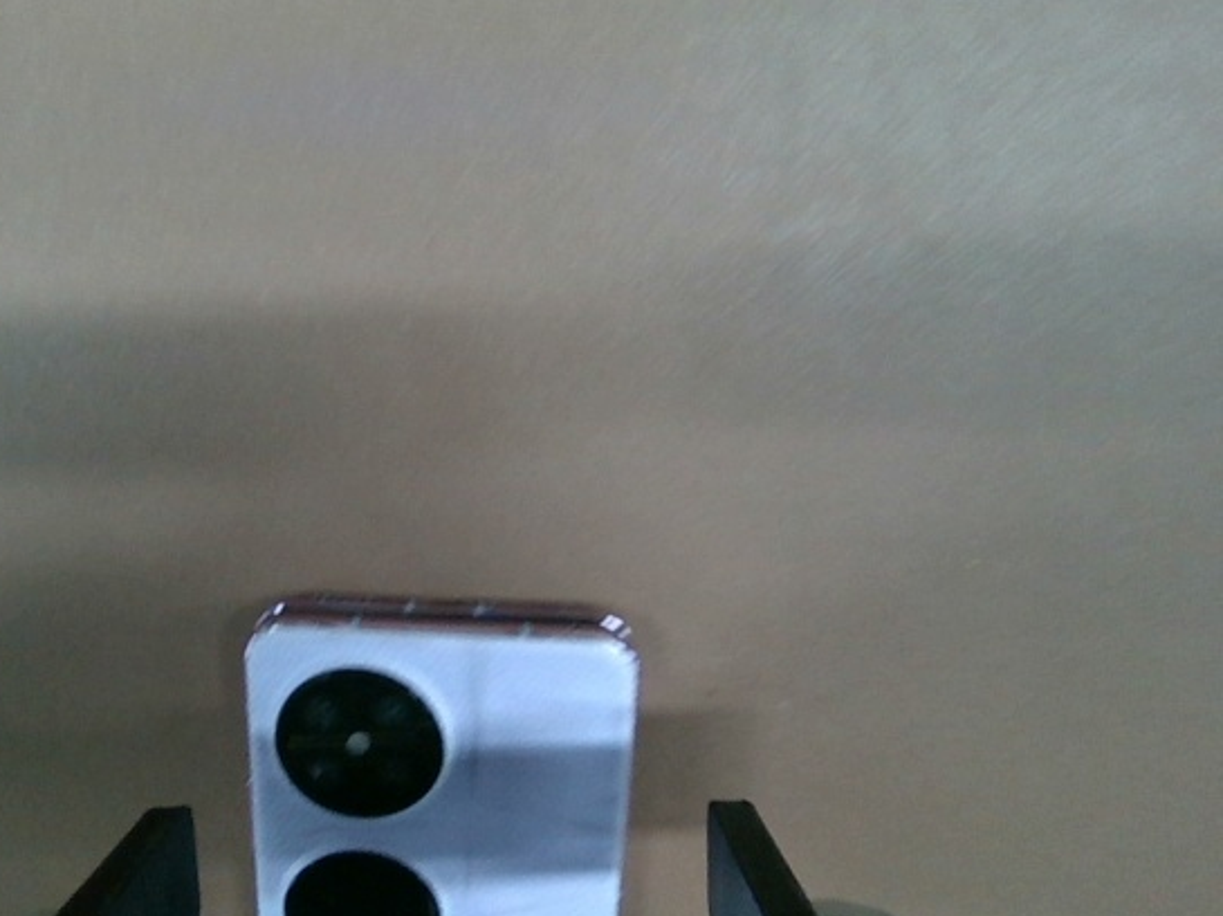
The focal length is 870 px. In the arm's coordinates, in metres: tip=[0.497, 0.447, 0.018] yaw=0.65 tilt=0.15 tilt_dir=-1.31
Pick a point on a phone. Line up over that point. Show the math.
Phone: at (447, 802)
Spot straight below the gripper: (454, 813)
Error right in the image ≈ 0.000 m
Error up in the image ≈ 0.003 m
Image right, in the arm's axes = (cos(yaw), sin(yaw)) = (cos(0.65), sin(0.65)) = (0.796, 0.605)
Image up, in the arm's axes = (-sin(yaw), cos(yaw)) = (-0.605, 0.796)
Move = error right * image right + error up * image up = 0.000 * (0.796, 0.605) + 0.003 * (-0.605, 0.796) = (-0.002, 0.002) m
Goal = tip + move = (0.497, 0.447) + (-0.002, 0.002) = (0.495, 0.449) m
Length of the move = sqrt((-0.002)^2 + 0.002^2) = 0.003 m
Lined up to begin with (within 0.02 m)? 0.003 < 0.02, so yes
